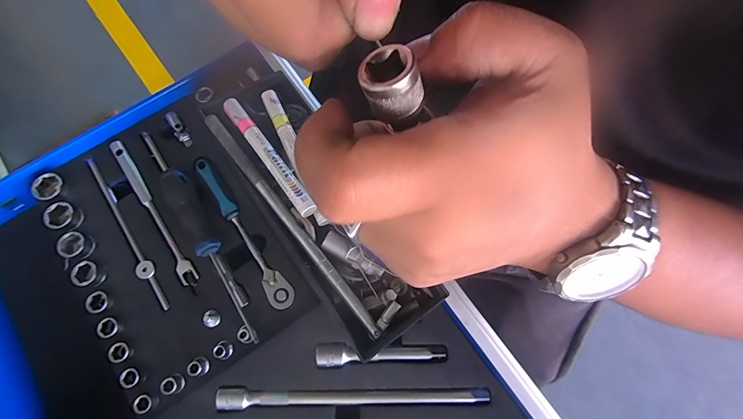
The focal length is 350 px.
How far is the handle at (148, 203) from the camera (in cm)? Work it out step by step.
Edges: (111, 142), (194, 286)
True size parallel to the image plane ≈ 17.6 cm
Size in pixels = √((194 − 111)² + (286 − 142)²) = 166 px
Distance from the camera = focal length × true size ÷ size in pixels = 350 × 17.6 ÷ 166 = 37.1 cm
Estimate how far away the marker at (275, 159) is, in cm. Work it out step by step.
Edges: (227, 99), (312, 215)
True size parallel to the image plane ≈ 13.1 cm
Size in pixels = √((312 − 227)² + (215 − 99)²) = 144 px
Distance from the camera = focal length × true size ÷ size in pixels = 350 × 13.1 ÷ 144 = 31.8 cm
